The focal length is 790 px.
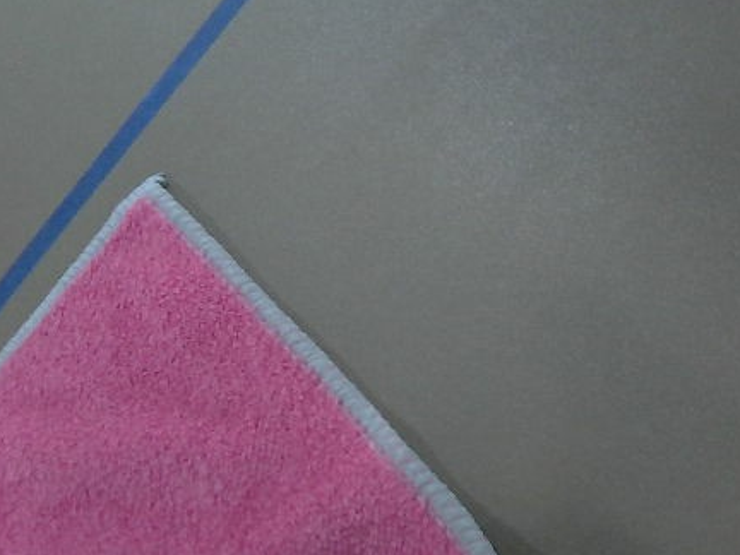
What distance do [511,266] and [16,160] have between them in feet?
0.696

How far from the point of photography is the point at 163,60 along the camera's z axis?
0.987 feet

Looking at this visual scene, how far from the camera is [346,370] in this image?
224 millimetres

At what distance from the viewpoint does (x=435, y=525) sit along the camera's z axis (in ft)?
0.637

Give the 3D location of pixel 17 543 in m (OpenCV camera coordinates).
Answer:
(-0.110, 0.084, 0.253)

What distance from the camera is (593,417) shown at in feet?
0.618

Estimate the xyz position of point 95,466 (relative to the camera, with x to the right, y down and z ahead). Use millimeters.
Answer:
(-84, 58, 247)

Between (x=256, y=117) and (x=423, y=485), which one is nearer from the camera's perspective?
(x=423, y=485)

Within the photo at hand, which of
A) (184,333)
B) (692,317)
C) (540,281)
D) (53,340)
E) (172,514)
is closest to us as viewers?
(692,317)

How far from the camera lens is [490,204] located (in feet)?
0.721

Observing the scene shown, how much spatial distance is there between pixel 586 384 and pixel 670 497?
3.3 cm

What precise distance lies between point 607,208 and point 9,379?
0.683 ft

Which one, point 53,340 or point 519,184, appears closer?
point 519,184

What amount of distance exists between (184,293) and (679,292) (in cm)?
15.1

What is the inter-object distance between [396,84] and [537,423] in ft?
0.378

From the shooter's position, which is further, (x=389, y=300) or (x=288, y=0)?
(x=288, y=0)

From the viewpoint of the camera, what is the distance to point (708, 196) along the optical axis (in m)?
0.192

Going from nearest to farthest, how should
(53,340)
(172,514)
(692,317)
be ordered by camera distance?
(692,317), (172,514), (53,340)

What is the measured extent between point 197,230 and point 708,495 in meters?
0.174

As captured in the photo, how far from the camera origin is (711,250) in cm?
18.8

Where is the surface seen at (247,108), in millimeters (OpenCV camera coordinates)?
(-41, -57, 274)

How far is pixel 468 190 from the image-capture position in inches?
8.84

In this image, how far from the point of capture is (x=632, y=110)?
209 mm
